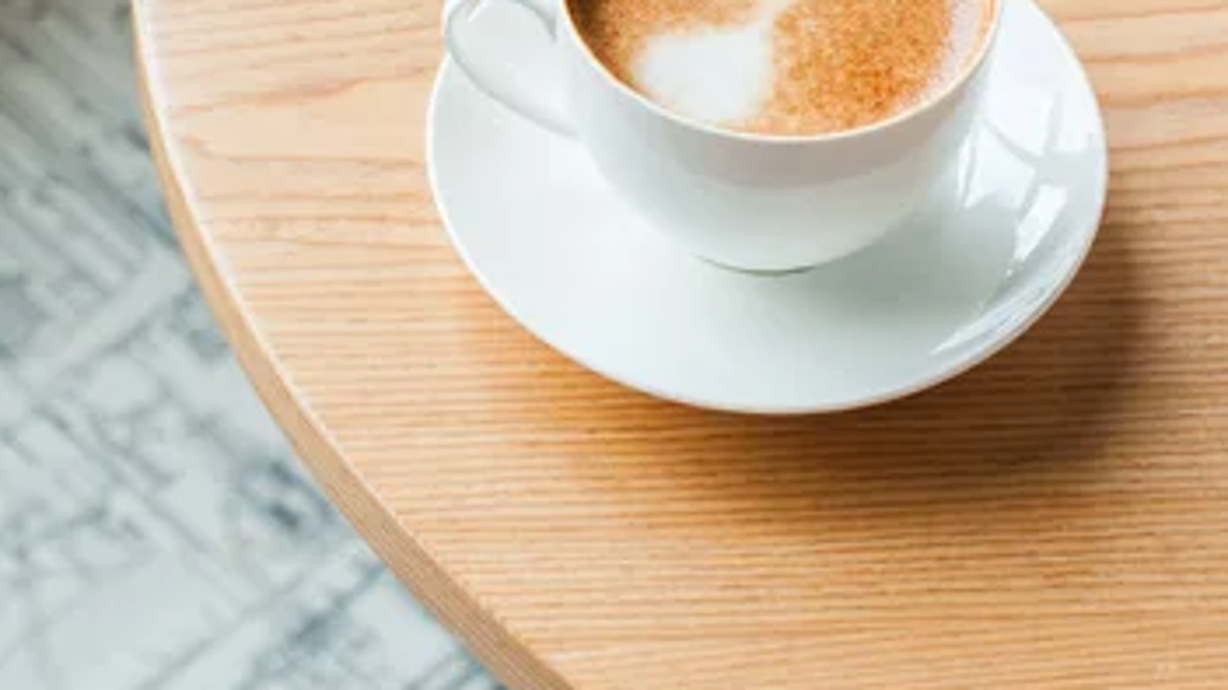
1. Please compute the straight-line distance between the cup handle at x=498, y=68 and the white coffee cup at x=694, y=152.
(A) 6.1 centimeters
(B) 20.9 centimeters
(C) 38.7 centimeters
(D) 11.3 centimeters
A
2. Where along the depth axis is the cup handle at x=498, y=68, counting from the camera?
(A) 712.2 centimeters
(B) 82.2 centimeters
(C) 346.7 centimeters
(D) 168.8 centimeters
B
